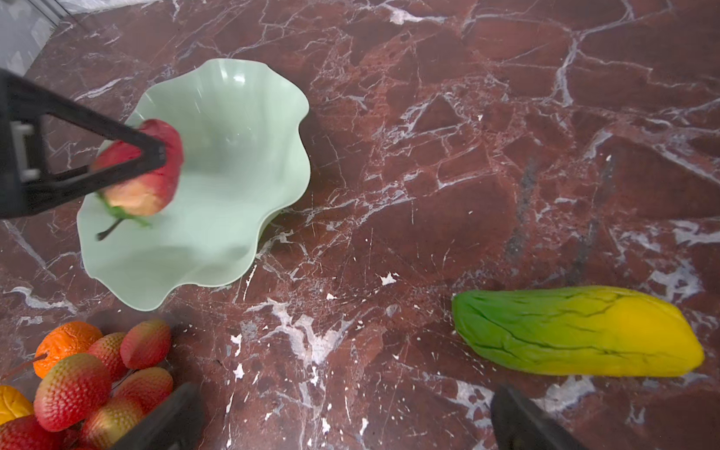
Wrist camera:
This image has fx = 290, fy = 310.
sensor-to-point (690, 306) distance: 7.9 in
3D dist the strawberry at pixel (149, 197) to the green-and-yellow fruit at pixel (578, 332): 10.9 in
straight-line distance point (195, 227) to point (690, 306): 15.5 in
